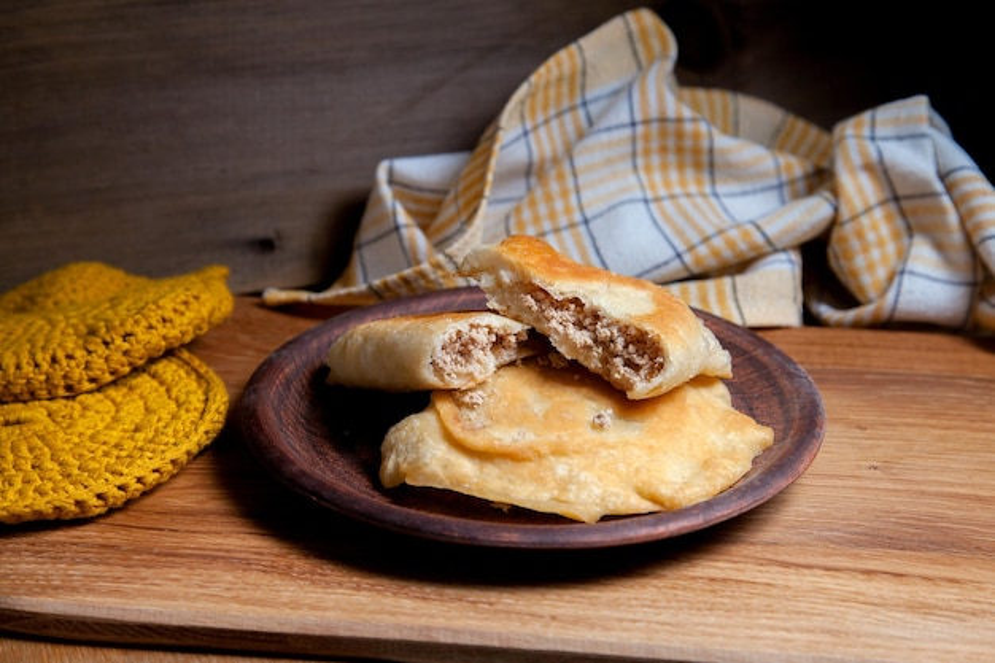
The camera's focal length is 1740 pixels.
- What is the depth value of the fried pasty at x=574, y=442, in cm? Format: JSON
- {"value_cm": 62}
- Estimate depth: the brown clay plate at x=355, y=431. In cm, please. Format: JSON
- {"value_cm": 68}
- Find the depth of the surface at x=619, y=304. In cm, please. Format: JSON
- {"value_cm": 66}
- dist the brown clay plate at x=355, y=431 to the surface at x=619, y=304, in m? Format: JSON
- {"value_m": 0.12}
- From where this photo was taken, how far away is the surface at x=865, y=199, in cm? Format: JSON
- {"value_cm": 85}
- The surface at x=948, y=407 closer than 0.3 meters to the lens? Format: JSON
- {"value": false}
